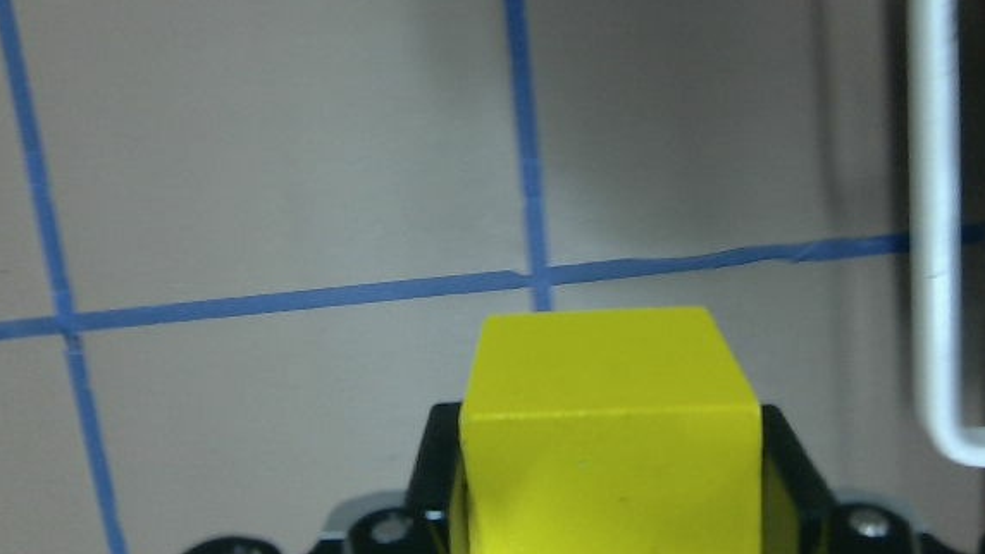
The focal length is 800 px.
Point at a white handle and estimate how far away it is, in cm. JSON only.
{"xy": [941, 227], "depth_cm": 30.0}
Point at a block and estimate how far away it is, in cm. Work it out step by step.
Pixel: (612, 432)
Opposite edges: (462, 439), (760, 439)
Span in the image = 760 - 462 = 298 px
Real span ≈ 5.0 cm
Distance = focal length * real span / span in the image = 800 * 5.0 / 298 = 13.4 cm
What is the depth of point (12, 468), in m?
0.422
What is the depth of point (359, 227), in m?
0.399
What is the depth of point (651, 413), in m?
0.133
